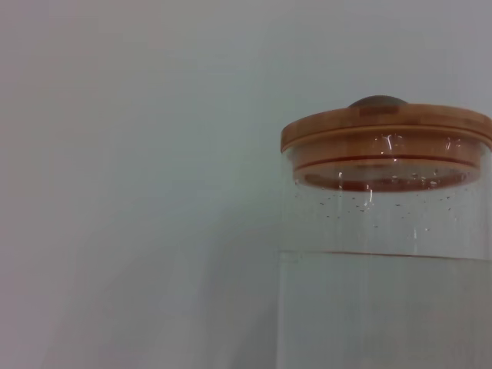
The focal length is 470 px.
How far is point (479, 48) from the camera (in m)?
0.523
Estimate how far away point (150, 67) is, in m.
0.467
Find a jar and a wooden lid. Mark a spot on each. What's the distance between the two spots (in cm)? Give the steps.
Jar: pixel (387, 270), depth: about 29.9 cm
Wooden lid: pixel (380, 144), depth: about 28.9 cm
Offset across the image: about 8.0 cm
Depth offset = 29.9 - 28.9 = 1.0 cm
Straight-line distance = sqrt(offset across the image^2 + depth offset^2) = sqrt(8.0^2 + 1.0^2) = 8.1 cm
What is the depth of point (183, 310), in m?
0.428
